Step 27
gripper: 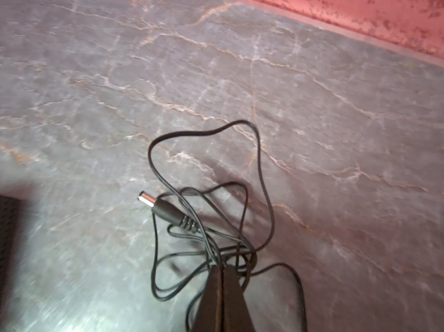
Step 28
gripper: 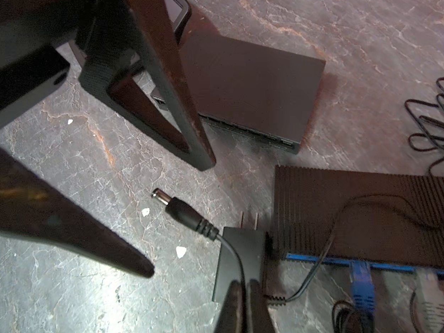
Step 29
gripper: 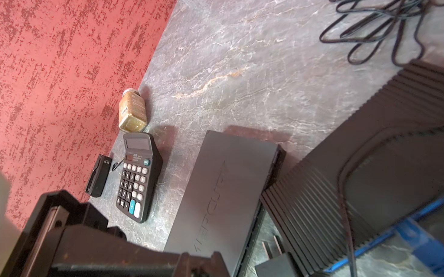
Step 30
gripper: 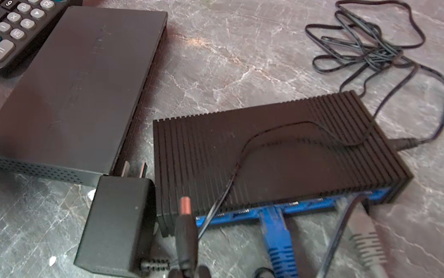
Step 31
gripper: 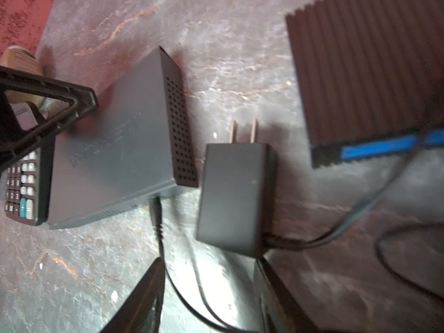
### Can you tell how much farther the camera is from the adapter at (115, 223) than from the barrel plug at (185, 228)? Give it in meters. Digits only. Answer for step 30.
0.050

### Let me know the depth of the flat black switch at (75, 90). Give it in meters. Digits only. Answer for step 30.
0.204

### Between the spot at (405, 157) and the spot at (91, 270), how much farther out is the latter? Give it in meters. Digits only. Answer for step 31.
0.080

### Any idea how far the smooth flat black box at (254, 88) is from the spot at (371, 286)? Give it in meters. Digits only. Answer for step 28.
0.185

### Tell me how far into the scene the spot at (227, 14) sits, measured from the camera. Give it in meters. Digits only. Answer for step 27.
0.212

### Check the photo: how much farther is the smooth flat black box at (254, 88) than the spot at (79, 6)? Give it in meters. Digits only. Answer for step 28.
0.160

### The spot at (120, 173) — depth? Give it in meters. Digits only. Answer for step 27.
0.169

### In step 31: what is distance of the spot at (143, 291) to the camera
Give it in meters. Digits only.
0.072

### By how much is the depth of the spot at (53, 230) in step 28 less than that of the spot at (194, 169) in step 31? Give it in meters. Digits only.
0.063

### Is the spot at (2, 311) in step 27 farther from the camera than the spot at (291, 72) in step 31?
yes

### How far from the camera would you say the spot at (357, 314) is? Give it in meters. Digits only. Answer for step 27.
0.117

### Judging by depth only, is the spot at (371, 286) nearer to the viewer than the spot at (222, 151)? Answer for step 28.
yes

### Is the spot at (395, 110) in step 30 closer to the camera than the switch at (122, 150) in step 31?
no

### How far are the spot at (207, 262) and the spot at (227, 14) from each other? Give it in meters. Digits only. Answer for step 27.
0.224

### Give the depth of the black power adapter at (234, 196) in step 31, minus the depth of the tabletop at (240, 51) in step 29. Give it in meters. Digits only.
-0.233

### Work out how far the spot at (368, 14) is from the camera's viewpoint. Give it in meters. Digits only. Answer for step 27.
0.184

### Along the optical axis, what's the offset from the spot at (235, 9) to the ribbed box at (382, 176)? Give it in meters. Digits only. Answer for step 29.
-0.228

